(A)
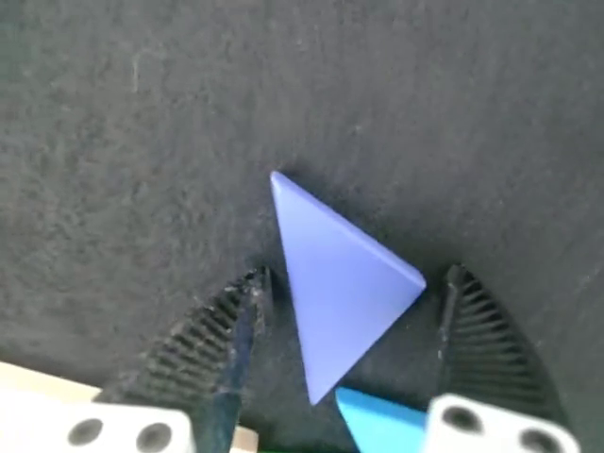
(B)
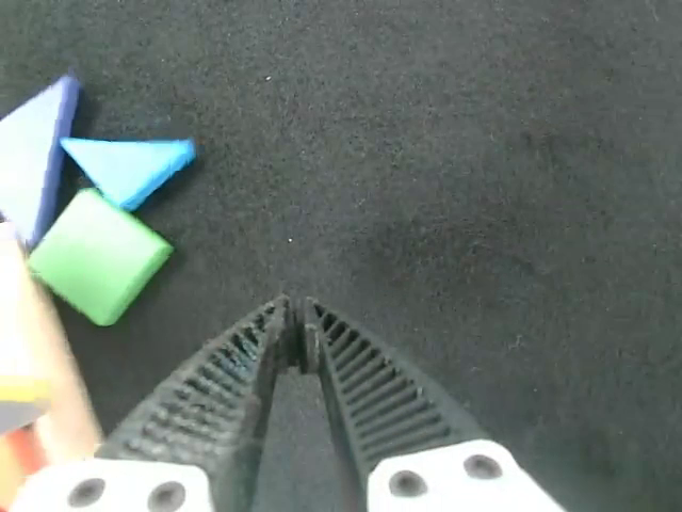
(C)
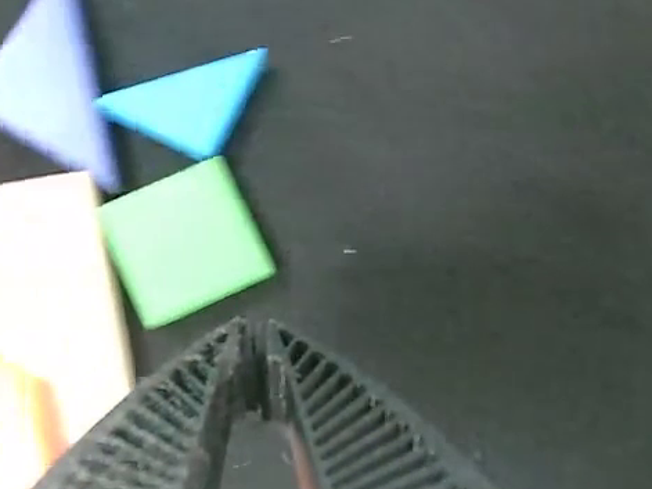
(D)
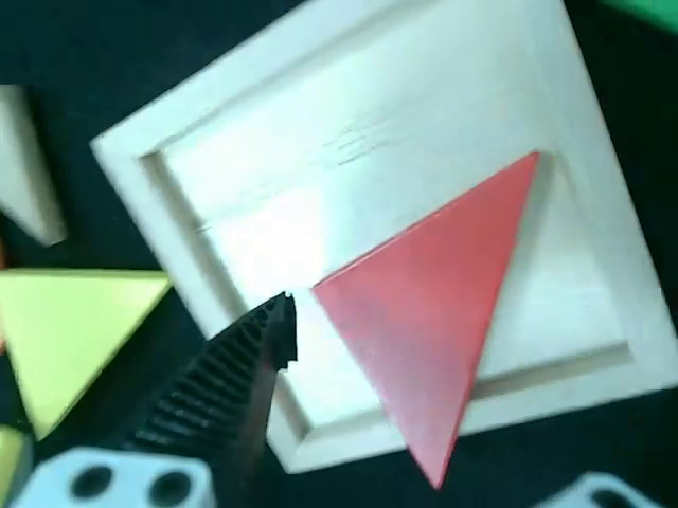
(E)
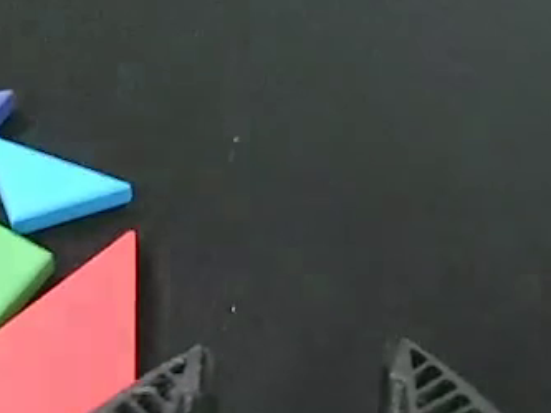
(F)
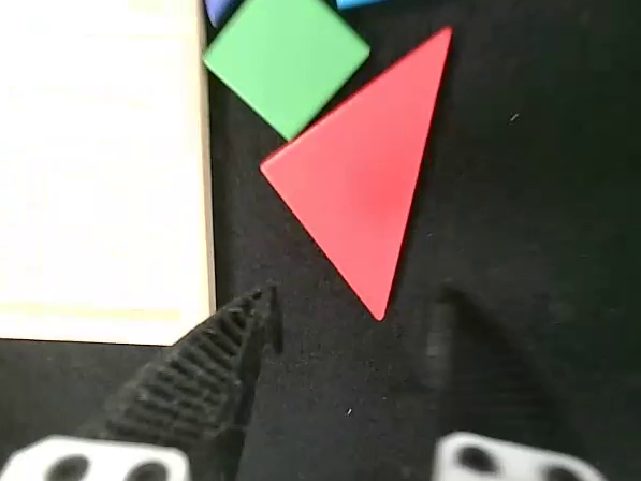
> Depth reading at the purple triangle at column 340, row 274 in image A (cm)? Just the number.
11.0
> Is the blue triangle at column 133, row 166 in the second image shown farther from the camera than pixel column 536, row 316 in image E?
No.
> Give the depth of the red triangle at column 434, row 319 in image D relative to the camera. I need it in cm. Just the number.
13.7
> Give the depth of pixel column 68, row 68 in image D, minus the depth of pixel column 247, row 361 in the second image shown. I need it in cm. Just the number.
4.1
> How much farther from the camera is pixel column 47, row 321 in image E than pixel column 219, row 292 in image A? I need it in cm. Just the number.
6.6
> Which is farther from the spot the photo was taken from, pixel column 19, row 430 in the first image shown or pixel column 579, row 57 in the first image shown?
pixel column 19, row 430 in the first image shown
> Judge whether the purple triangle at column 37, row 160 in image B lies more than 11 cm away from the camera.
Yes.
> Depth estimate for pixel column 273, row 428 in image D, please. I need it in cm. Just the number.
16.4
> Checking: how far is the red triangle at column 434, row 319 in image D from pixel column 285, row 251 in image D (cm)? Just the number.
4.9
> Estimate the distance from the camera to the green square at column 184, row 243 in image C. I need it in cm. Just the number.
16.9
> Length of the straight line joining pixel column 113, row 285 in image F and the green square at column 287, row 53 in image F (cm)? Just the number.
10.1
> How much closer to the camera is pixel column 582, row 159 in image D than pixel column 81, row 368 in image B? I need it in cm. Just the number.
6.1
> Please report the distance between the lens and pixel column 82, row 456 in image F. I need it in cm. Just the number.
7.4
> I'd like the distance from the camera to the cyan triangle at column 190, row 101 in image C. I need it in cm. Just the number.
17.7
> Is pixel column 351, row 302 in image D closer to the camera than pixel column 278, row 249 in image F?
Yes.
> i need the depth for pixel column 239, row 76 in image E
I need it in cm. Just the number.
24.6
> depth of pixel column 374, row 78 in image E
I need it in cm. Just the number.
25.4
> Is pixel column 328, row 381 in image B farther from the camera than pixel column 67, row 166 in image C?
No.
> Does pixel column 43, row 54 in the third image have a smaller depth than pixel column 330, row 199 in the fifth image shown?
Yes.
